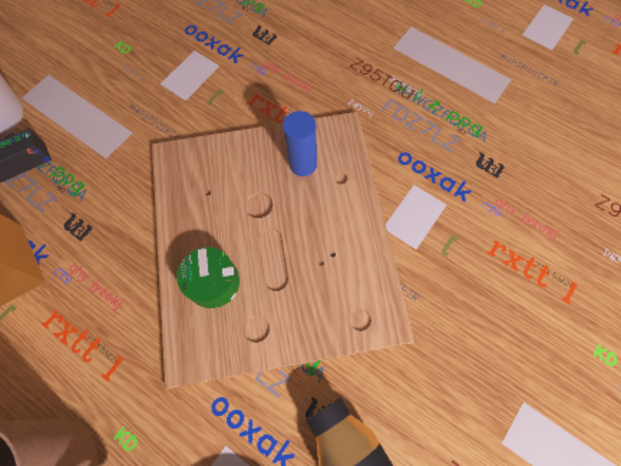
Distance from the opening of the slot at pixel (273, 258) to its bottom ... 4 millimetres
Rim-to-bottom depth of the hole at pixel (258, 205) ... 6 millimetres
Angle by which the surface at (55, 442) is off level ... 89 degrees
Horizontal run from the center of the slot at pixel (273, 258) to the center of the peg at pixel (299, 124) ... 94 millimetres
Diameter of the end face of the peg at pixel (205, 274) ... 44 millimetres
